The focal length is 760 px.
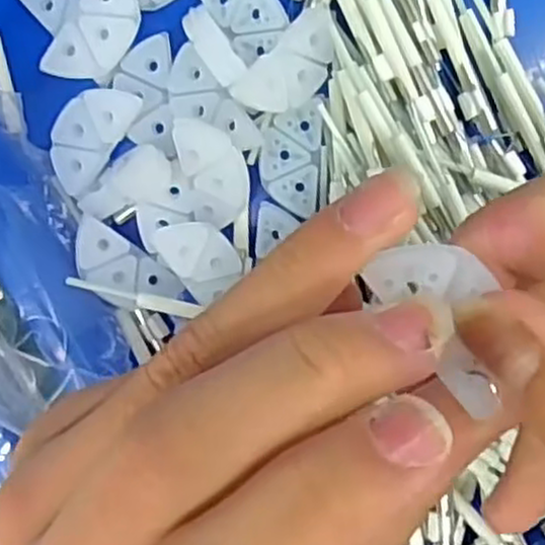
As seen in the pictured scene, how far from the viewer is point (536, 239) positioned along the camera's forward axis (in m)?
0.139

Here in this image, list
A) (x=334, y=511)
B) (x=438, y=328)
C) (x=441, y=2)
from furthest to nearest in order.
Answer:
1. (x=441, y=2)
2. (x=438, y=328)
3. (x=334, y=511)

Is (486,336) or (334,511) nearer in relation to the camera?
(334,511)

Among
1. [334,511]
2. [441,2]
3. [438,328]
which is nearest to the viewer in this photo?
[334,511]

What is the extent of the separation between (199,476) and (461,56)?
0.562 ft

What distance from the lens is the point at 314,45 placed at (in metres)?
0.231

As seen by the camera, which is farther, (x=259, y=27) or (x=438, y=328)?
(x=259, y=27)

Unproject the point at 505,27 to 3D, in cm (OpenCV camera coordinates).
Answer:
(7.5, -7.8, 23.6)

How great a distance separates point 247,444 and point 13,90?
18.2 centimetres

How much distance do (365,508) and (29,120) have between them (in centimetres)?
19.3

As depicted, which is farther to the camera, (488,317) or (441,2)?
(441,2)

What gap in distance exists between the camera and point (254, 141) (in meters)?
0.240

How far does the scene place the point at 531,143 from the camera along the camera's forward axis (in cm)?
23.5

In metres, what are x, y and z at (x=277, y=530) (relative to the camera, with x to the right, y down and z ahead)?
(0.001, 0.034, 0.103)

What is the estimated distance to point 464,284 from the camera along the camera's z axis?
0.139 meters

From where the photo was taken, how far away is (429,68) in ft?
0.760

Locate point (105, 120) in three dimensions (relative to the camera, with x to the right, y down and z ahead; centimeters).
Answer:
(-5.2, -4.8, 24.0)

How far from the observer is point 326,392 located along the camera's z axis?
11.7 cm

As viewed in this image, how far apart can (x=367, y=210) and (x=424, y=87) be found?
0.351 feet

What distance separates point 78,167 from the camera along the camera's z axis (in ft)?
0.804

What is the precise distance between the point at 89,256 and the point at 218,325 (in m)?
0.118

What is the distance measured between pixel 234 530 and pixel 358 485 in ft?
0.058

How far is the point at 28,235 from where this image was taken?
9.45 inches
